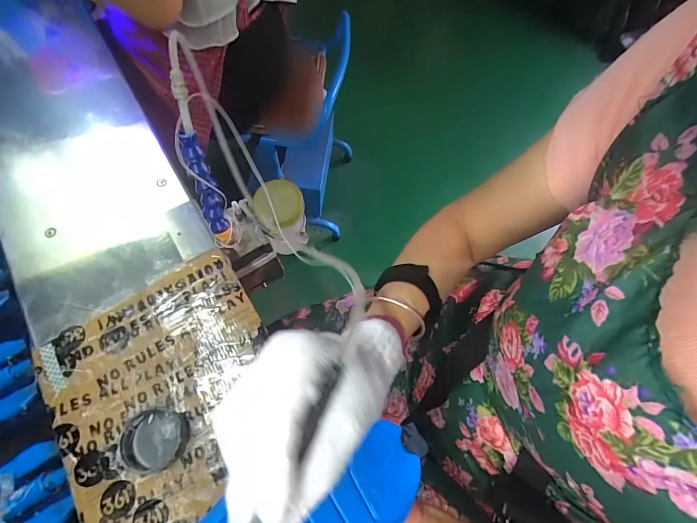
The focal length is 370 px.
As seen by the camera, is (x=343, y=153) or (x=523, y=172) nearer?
(x=523, y=172)

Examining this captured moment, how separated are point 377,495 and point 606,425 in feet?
0.56

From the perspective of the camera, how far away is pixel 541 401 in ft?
0.80

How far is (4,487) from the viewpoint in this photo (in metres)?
0.40

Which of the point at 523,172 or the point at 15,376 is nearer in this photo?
the point at 523,172

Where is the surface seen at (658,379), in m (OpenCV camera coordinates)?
(0.141, 0.053, 0.166)

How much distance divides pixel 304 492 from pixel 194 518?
26.0 cm

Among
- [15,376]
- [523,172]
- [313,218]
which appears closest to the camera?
[523,172]

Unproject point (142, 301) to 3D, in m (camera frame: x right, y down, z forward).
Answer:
(-0.257, 0.050, 0.457)

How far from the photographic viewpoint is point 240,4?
67.4 centimetres

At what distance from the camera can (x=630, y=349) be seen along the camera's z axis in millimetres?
179

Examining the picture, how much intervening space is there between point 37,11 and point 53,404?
124.9cm

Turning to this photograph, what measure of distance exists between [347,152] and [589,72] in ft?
3.13

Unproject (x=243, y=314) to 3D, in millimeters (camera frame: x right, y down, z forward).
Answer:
(-130, 66, 454)

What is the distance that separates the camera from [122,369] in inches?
16.64

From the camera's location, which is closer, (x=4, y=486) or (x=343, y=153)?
(x=4, y=486)

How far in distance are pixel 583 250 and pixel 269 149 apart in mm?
838

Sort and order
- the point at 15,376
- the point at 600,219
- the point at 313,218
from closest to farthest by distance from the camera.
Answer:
the point at 600,219
the point at 15,376
the point at 313,218

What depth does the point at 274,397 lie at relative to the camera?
20.8 cm

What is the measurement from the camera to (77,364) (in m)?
0.42

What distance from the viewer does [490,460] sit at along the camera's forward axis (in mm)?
372

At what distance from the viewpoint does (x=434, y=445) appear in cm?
44.0

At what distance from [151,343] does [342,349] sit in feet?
1.01
